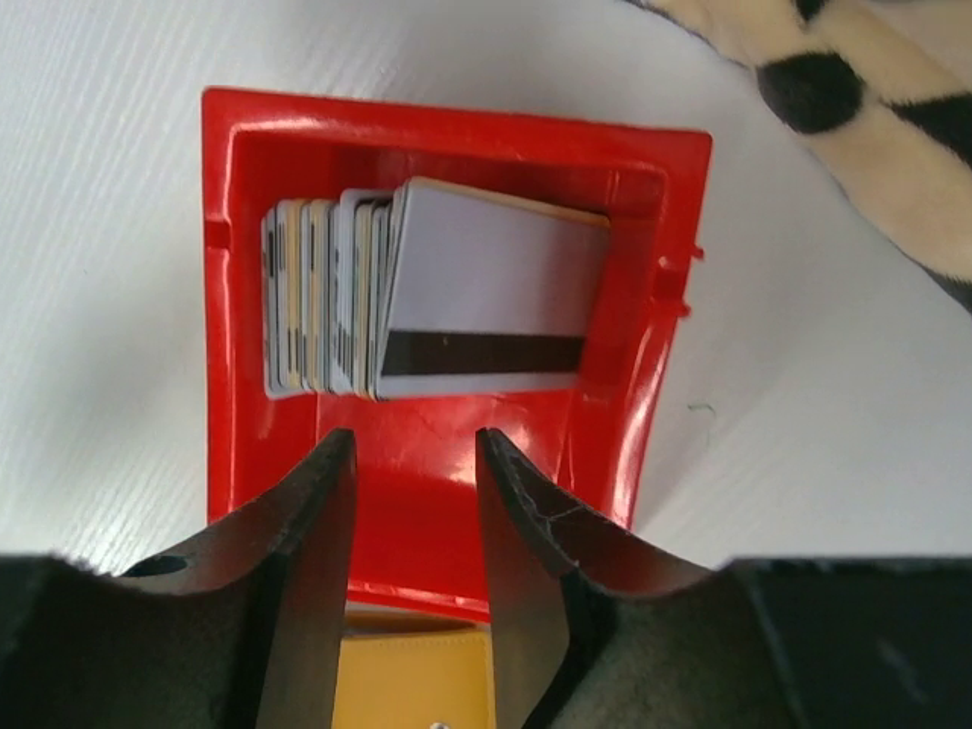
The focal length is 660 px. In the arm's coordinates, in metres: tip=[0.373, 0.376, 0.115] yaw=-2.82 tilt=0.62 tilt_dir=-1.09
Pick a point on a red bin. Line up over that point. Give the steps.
Red bin: at (292, 145)
Where the gripper would land: (427, 397)
Gap right in the image ≈ -0.033 m
Gap up in the image ≈ 0.066 m
Image right, in the arm's axes = (cos(yaw), sin(yaw)) = (cos(-2.82), sin(-2.82)) = (-0.949, -0.316)
Image up, in the arm's axes = (-sin(yaw), cos(yaw)) = (0.316, -0.949)
Move = gap right × image right + gap up × image up = -0.033 × (-0.949, -0.316) + 0.066 × (0.316, -0.949) = (0.052, -0.052) m
New position = tip + move = (0.373, 0.376) + (0.052, -0.052) = (0.425, 0.324) m
Length of the move = √(0.052² + (-0.052)²) = 0.074 m
Lined up already (within 0.02 m)? 0.074 ≥ 0.02, so no
